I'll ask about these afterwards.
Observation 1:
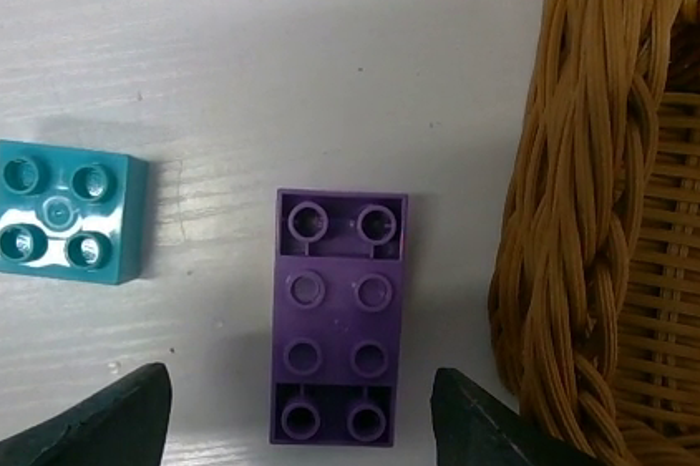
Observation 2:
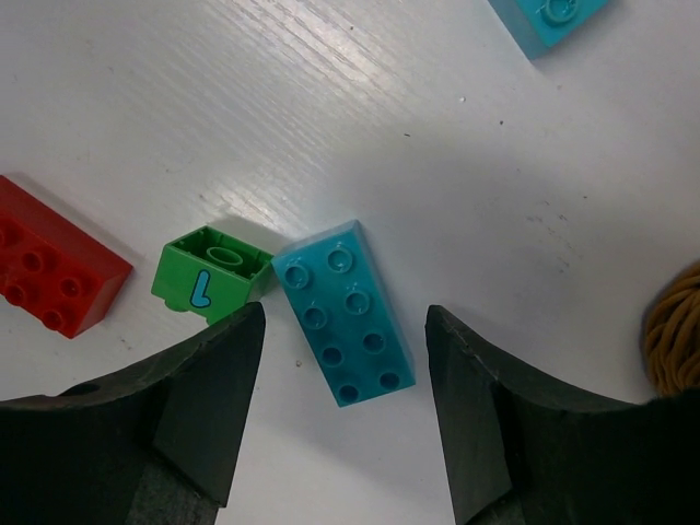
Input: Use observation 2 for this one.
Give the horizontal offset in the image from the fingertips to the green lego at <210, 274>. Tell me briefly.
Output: Estimate: 4.4cm left.
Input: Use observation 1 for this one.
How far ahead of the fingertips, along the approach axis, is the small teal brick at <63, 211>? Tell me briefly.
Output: Approximately 3.2cm.
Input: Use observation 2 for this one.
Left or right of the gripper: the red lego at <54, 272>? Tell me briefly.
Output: That's left.
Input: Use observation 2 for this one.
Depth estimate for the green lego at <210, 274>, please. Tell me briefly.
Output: I'd say 14.2cm.
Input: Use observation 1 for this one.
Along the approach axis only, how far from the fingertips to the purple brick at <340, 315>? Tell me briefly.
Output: 1.8cm forward.
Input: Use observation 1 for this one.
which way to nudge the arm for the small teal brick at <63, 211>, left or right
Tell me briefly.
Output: I'd say left.
